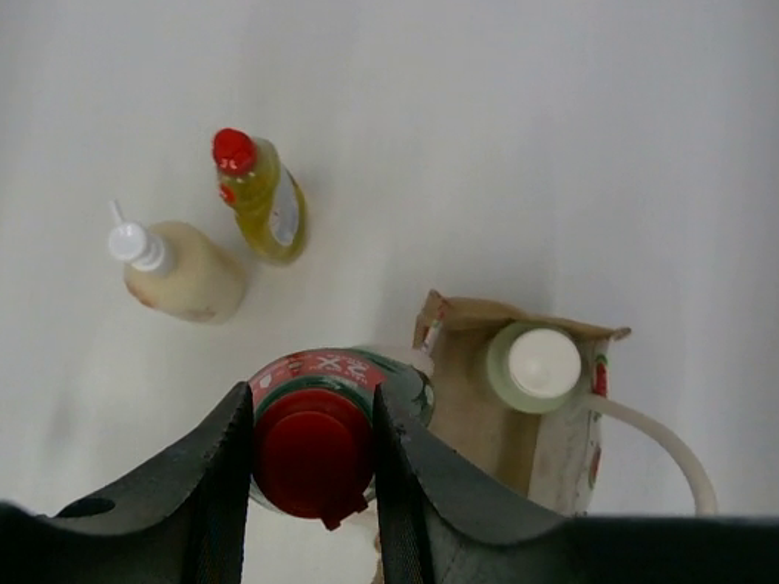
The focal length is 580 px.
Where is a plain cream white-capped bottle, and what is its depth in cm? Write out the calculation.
Position in the image: (182, 275)
Edge pixels: (157, 309), (185, 223)
Apparent span = sqrt((185 - 157)^2 + (309 - 223)^2) = 90 px
Physical span ≈ 7.4 cm
Distance from the camera = focal length * physical span / apparent span = 580 * 7.4 / 90 = 47.7 cm
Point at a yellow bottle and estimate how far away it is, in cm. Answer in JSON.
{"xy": [260, 189], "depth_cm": 43.3}
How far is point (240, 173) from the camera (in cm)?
40.8
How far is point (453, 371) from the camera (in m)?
0.550
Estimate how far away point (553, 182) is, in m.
0.569
